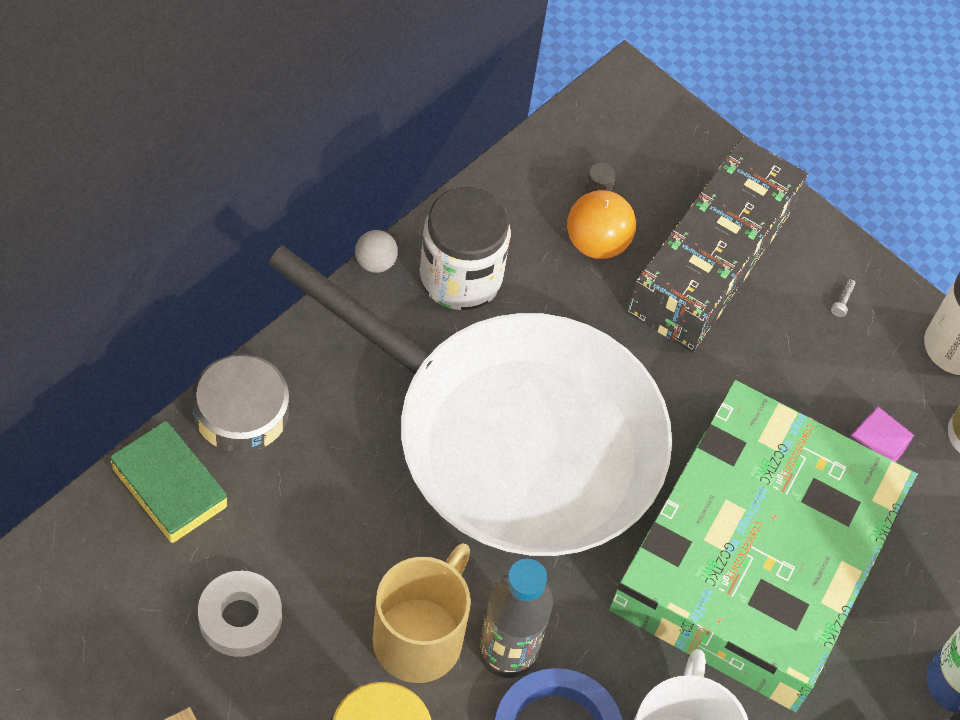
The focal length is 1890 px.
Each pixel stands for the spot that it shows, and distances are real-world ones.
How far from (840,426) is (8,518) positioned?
0.82 metres

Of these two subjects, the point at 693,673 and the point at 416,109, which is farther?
the point at 416,109

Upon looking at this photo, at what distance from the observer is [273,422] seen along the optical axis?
65.19 inches

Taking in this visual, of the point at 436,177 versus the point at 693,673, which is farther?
the point at 436,177

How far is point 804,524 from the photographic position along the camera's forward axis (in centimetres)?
161.7

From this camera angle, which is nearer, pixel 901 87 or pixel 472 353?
pixel 472 353

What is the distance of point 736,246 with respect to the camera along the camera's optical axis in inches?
68.91

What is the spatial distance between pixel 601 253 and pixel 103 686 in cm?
60.4

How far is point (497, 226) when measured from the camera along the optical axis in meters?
1.70

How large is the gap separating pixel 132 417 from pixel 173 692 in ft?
1.45

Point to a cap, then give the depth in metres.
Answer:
(600, 178), 1.823 metres

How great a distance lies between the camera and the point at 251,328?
2010 mm

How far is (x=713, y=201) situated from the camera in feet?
5.82

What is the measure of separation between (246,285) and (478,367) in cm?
32.1

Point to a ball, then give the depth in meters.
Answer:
(376, 251), 1.748 meters

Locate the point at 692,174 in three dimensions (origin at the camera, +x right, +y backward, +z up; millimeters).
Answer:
(210, -1866, 183)

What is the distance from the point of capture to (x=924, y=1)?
2947 millimetres

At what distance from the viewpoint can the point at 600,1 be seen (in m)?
2.89

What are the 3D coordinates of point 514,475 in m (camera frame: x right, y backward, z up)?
(0.031, -1.683, -0.103)
